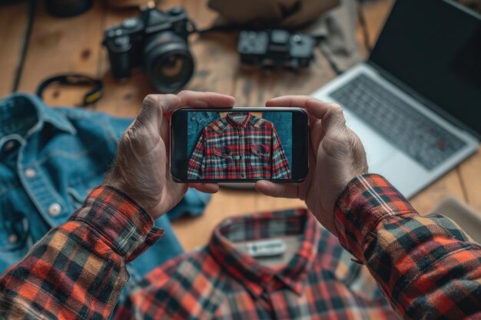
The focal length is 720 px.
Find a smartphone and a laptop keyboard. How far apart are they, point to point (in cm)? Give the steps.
Smartphone: at (240, 144), depth ≈ 85.0 cm
Laptop keyboard: at (397, 122), depth ≈ 109.3 cm
Difference in the image plane ≈ 24.1 cm
Depth difference = 109.3 - 85.0 = 24.3 cm
Straight-line distance = sqrt(difference in the image plane^2 + depth difference^2) = sqrt(24.1^2 + 24.3^2) = 34.2 cm
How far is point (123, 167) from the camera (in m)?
0.824
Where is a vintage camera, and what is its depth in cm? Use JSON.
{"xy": [153, 47], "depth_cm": 108.4}
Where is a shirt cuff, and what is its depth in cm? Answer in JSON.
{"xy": [119, 221], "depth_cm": 79.4}
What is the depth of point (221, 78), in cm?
114.9
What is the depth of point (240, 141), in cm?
85.0
